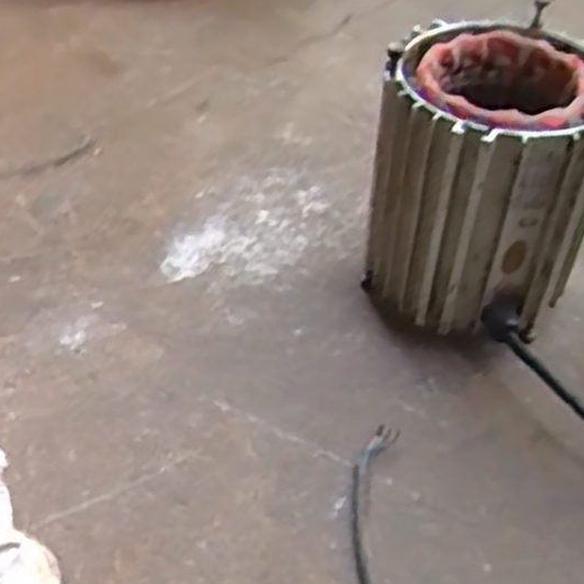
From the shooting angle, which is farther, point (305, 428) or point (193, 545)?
point (305, 428)

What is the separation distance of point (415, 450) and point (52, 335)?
0.864 feet

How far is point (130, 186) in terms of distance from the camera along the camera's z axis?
2.346ft

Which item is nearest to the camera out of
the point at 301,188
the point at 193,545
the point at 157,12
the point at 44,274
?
the point at 193,545

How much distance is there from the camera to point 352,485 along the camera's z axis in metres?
0.49

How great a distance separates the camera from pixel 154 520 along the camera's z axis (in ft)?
1.56

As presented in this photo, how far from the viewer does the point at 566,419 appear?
1.730ft

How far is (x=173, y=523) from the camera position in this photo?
0.48 meters

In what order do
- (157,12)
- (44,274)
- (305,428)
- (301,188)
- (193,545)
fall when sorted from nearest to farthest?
1. (193,545)
2. (305,428)
3. (44,274)
4. (301,188)
5. (157,12)

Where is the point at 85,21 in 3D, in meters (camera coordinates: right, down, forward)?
(-0.233, -0.305, 0.941)

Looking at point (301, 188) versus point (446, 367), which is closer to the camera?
point (446, 367)

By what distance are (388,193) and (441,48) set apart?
0.315 feet

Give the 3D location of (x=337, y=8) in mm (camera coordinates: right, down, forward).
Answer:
(53, -329, 973)

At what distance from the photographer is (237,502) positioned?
0.49m

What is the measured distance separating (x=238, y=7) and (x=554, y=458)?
680 mm

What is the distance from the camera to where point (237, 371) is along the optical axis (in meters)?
0.56

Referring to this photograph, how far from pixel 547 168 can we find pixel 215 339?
247mm

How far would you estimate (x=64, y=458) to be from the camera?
1.638 feet

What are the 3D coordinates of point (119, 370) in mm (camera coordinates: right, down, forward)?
(-118, 54, 558)

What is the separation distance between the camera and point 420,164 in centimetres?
50.0

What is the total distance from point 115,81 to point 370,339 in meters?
0.41

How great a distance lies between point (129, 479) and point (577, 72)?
0.38 m
